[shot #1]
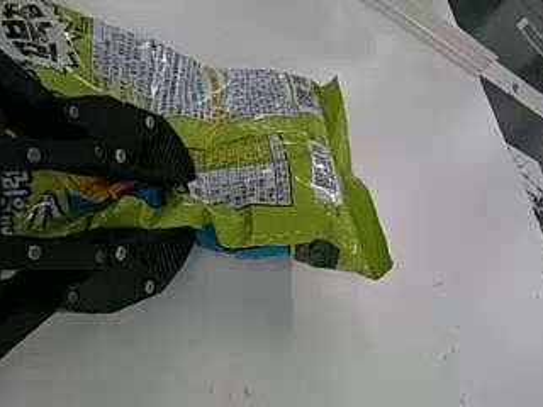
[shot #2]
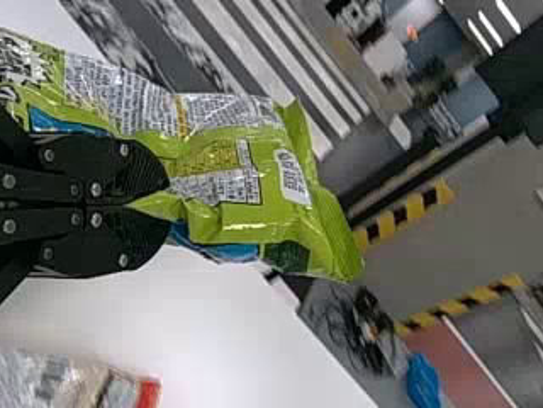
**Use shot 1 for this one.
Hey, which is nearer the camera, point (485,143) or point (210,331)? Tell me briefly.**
It looks like point (210,331) is nearer.

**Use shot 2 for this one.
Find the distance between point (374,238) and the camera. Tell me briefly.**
Depth: 2.158 m.

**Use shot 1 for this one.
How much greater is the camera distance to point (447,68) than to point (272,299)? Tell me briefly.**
Point (447,68) sits 0.338 m further back.

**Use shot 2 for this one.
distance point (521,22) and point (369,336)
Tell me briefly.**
Looks like 7.099 m.

